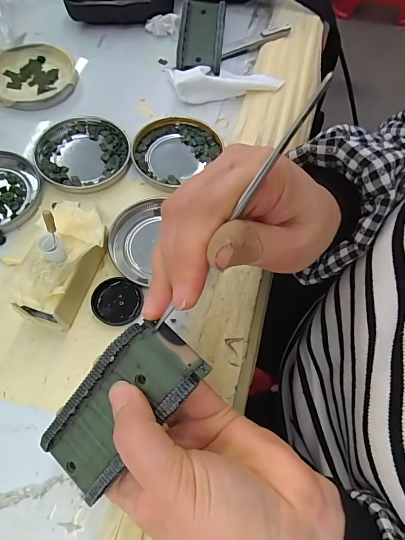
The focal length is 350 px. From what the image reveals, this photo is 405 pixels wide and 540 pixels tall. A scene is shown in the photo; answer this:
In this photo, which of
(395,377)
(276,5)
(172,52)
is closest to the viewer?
(395,377)

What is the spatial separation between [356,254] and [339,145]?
67 mm

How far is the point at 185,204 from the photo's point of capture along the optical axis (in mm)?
159

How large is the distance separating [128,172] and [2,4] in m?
0.255

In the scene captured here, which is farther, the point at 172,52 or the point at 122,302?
the point at 172,52

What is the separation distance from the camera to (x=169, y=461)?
0.138 meters

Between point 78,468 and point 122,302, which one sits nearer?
point 78,468

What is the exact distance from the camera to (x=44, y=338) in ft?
0.804

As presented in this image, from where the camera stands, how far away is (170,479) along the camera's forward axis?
13.4 cm

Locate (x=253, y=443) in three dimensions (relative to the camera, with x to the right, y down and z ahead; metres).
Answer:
(0.024, 0.084, 0.161)

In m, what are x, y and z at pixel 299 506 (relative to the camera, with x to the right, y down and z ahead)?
(0.040, 0.099, 0.137)

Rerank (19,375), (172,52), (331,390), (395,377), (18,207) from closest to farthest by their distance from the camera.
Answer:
(395,377), (19,375), (331,390), (18,207), (172,52)

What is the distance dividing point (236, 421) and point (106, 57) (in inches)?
15.00

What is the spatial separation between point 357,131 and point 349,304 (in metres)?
0.131

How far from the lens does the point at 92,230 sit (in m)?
0.248

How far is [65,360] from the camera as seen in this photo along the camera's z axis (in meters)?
0.239

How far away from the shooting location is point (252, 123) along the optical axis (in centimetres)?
34.2

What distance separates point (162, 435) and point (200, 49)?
36.6 cm

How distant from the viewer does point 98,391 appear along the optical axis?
0.176 m

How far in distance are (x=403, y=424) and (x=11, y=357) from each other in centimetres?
23.7

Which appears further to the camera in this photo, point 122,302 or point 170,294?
point 122,302

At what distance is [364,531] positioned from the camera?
0.510 ft

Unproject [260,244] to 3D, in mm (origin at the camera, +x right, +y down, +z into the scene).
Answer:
(26, -10, 162)
